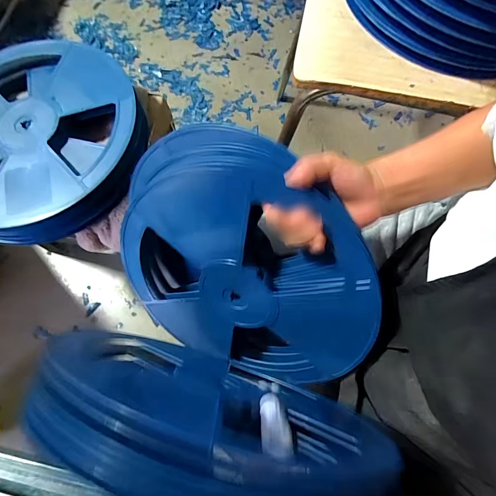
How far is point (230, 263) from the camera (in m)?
0.383
